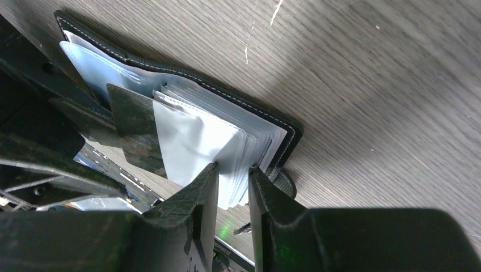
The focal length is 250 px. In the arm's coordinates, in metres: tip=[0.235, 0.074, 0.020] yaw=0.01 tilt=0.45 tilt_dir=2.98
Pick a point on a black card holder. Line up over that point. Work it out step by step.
Black card holder: pixel (69, 24)
Going straight down, the gripper lands at: (232, 168)
Gap right in the image ~ -0.103 m
Gap up in the image ~ 0.068 m
Image right, in the arm's axes = (cos(yaw), sin(yaw)) = (cos(0.01), sin(0.01)) = (1.000, 0.010)
Image up, in the arm's axes = (-sin(yaw), cos(yaw)) = (-0.010, 1.000)
Move = gap right * image right + gap up * image up = -0.103 * (1.000, 0.010) + 0.068 * (-0.010, 1.000) = (-0.104, 0.067) m
New position = tip + move = (0.235, 0.074) + (-0.104, 0.067) = (0.131, 0.141) m
Length of the move = sqrt((-0.104)**2 + 0.067**2) = 0.124 m
Already lined up (within 0.02 m)? 0.124 >= 0.02, so no
